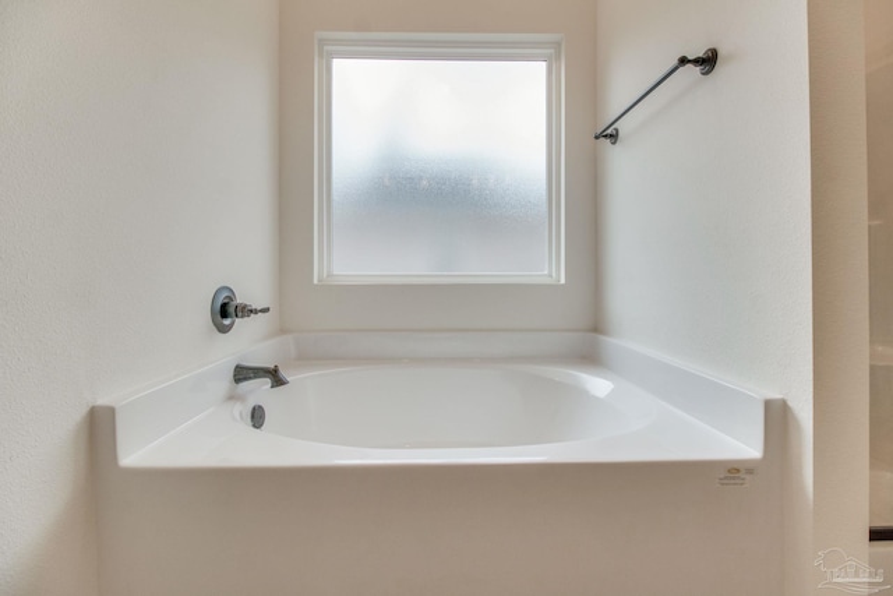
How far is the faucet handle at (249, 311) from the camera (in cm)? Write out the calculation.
Edges: (229, 305), (269, 311)
True size ≈ 12.3 cm
Size in pixels = √((269 - 229)² + (311 - 305)²) = 40 px
Focal length ≈ 410 px
Depth = focal length · true size / size in pixels = 410 · 12.3 / 40 = 126.1 cm
